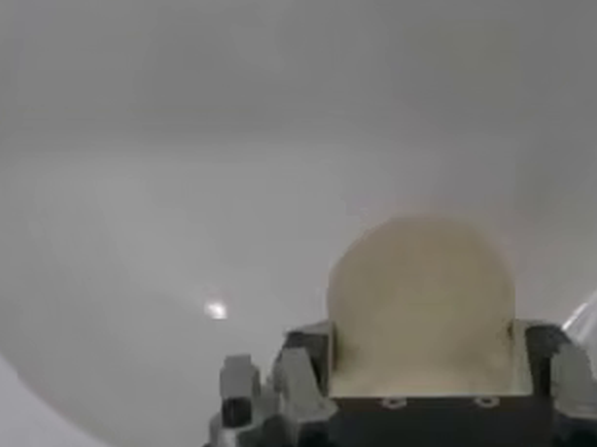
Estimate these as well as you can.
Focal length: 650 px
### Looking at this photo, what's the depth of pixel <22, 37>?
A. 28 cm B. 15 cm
A

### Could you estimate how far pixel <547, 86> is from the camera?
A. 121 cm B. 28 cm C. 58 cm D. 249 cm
B

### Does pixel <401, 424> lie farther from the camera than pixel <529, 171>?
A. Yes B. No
B

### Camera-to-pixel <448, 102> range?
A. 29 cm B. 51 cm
A

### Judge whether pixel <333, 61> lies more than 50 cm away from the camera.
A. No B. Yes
A

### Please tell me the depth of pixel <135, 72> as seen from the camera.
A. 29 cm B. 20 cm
A

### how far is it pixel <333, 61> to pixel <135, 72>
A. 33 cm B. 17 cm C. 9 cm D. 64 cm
C

